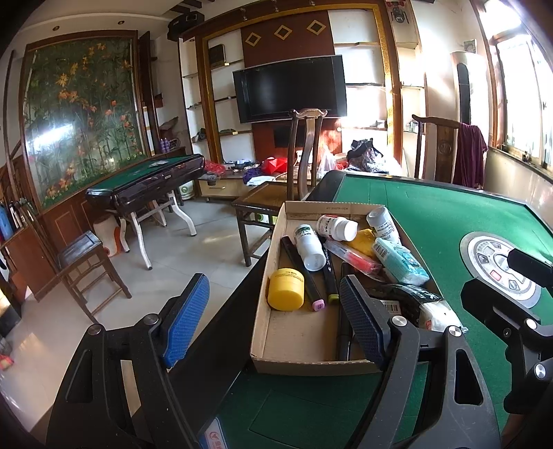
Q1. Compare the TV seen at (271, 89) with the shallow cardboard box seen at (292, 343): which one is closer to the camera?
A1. the shallow cardboard box

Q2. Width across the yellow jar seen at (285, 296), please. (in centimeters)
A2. approx. 3.7 cm

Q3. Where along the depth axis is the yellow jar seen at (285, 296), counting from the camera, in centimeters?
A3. approx. 21.5 cm

